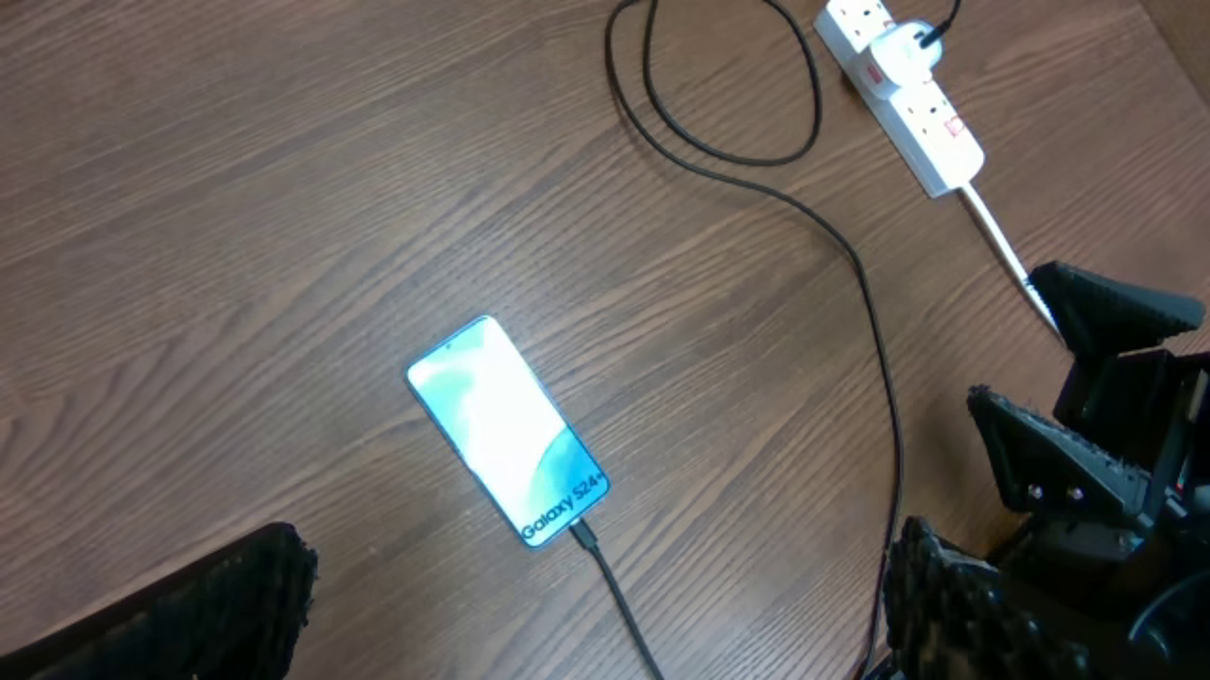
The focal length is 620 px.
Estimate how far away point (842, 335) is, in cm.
53.0
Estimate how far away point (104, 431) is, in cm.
38.7
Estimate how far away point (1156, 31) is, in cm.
69.8
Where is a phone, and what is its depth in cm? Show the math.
Position in the image: (473, 380)
Edge pixels: (444, 340), (573, 520)
Span in the image = sqrt((573 - 444)^2 + (520 - 340)^2) = 221 px
True span: about 15.8 cm
Distance from the camera = focal length * true span / span in the image = 620 * 15.8 / 221 = 44.3 cm
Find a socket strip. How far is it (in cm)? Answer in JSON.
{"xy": [931, 135], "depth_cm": 55.7}
